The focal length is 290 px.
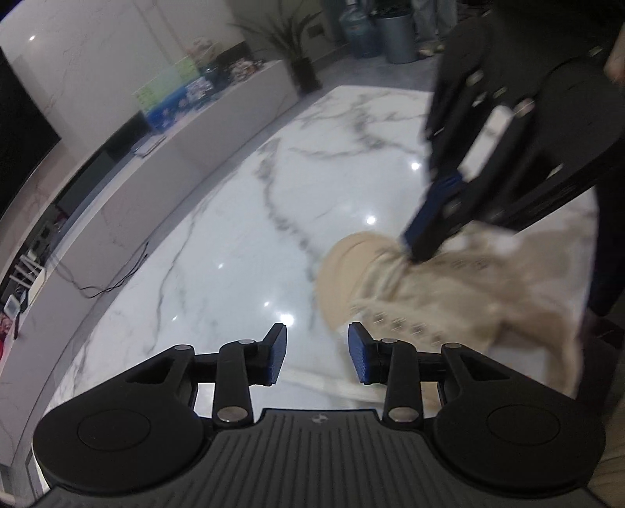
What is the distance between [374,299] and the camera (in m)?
0.199

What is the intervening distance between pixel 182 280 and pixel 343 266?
10.25 inches

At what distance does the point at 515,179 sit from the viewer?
3.65 inches

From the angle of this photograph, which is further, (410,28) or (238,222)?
(410,28)

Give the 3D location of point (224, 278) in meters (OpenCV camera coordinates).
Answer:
(-0.119, 0.023, 0.356)

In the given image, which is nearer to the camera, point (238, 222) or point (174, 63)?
point (238, 222)

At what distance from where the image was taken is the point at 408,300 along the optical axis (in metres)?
0.200

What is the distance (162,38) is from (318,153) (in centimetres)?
139.2

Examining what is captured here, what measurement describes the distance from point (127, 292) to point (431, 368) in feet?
1.602

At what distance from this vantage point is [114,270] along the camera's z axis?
1.168 m

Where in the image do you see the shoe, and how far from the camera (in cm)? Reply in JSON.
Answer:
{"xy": [449, 309], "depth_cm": 18.7}

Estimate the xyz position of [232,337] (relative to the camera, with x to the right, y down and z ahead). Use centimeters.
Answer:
(-9.3, 8.4, 30.1)

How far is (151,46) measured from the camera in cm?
100.5

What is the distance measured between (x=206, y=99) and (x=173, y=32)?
47.1cm

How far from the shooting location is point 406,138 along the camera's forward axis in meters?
0.401

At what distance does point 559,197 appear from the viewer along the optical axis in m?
0.078

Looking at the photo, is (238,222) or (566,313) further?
(238,222)

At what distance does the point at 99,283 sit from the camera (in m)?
1.120
